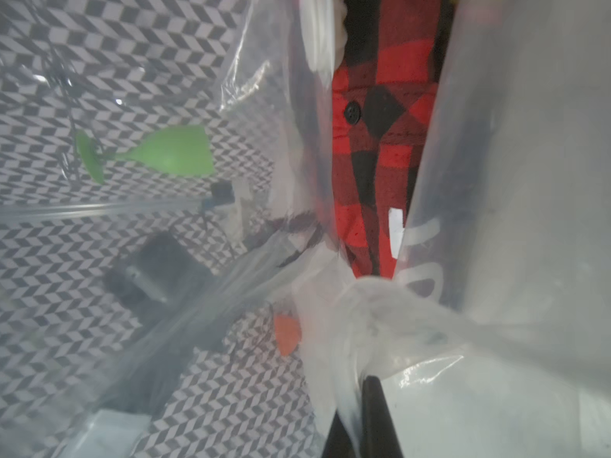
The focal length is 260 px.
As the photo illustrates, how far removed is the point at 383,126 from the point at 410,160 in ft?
0.113

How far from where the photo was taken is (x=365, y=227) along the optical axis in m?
0.233

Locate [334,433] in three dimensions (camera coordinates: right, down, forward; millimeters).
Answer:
(7, 47, 62)

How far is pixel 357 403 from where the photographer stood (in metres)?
0.071

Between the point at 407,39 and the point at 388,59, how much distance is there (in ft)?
0.055

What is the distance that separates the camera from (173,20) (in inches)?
14.01

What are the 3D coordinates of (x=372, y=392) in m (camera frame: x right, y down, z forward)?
(0.020, 0.044, 0.073)

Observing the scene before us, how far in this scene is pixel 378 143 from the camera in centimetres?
19.9

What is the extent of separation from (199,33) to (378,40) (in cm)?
28.0

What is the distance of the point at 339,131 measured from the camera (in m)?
0.233

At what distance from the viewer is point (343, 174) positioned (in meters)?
0.242

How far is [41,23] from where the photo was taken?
0.348 metres

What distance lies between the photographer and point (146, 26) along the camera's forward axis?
1.176 ft

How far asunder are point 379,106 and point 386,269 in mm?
121

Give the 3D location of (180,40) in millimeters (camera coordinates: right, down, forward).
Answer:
(-157, -226, 362)

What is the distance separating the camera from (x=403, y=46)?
0.164 m
